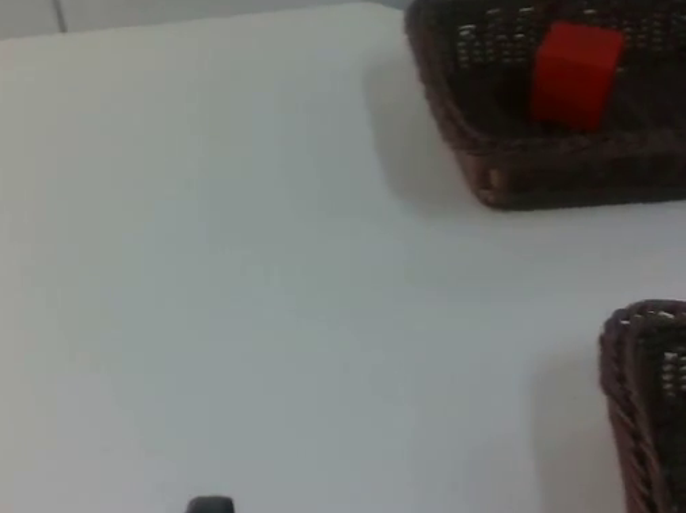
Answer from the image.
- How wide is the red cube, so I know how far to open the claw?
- 0.050 m
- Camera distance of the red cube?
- 0.557 m
